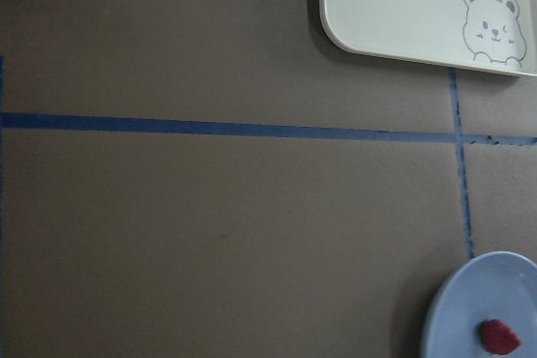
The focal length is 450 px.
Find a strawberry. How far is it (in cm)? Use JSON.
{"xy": [499, 339], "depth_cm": 43.0}
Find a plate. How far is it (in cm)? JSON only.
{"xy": [501, 285], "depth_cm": 46.6}
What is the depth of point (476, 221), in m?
0.47
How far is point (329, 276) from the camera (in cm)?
38.1
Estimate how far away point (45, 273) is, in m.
0.29
